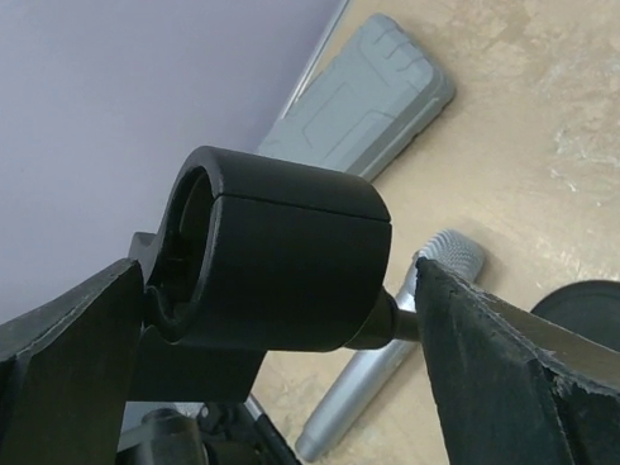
- Which sideways direction is away from the silver microphone for the gripper, left or right?
- left
- Please state whether the silver microphone is down or up from the grey case at (381, 90) in the image frame.
- down
- Say the robot moves its gripper 20 cm forward in the direction it's pointing. Would the fingertips end up past where they'd be level with the grey case at (381, 90)?
- nope
- to avoid bumping into the grey case at (381, 90), should the gripper go left or right?
- left
